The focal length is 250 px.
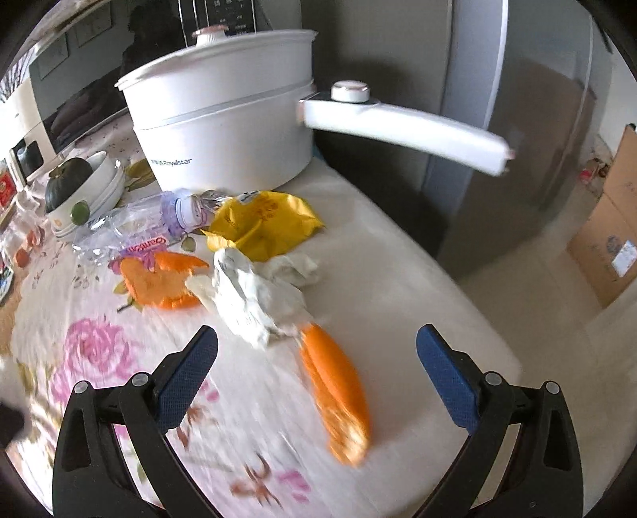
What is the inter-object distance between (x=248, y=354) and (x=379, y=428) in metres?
0.10

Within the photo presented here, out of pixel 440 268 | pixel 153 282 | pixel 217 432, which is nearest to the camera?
pixel 217 432

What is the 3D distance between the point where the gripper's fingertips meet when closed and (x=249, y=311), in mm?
44

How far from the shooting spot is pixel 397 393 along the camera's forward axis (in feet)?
0.45

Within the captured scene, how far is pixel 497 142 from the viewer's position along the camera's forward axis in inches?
6.14

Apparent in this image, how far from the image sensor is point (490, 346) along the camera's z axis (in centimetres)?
14.8

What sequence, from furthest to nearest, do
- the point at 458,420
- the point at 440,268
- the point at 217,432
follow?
the point at 440,268
the point at 217,432
the point at 458,420

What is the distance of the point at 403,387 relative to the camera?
0.14m

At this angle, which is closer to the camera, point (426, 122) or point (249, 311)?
point (249, 311)

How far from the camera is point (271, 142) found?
21.4 cm

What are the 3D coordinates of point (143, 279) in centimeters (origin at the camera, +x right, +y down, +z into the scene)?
(-14.7, 1.6, 16.8)

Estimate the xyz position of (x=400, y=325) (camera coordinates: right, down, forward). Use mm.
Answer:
(59, 47, 167)

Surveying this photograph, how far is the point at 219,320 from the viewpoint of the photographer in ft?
0.58

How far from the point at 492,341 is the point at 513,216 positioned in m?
0.39

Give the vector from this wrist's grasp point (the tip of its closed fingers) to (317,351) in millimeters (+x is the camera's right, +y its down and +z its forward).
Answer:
(-2, 19, 15)

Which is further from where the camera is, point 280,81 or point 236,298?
point 280,81

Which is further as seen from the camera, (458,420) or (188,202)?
(188,202)

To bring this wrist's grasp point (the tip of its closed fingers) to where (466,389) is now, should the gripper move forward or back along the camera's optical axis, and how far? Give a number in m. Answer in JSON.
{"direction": "back", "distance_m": 0.068}

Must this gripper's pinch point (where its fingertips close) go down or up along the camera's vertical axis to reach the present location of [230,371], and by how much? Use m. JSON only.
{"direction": "down", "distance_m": 0.040}

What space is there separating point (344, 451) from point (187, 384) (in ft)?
0.32

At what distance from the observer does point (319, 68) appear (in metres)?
0.47

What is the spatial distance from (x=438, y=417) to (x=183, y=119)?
296 mm

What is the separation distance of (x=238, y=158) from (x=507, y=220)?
1.590 feet

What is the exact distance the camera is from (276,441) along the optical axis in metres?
0.12

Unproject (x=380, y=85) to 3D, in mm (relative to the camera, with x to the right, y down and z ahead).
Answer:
(99, -280, 313)

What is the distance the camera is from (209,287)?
0.17 meters

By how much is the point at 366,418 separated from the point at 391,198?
0.38 meters
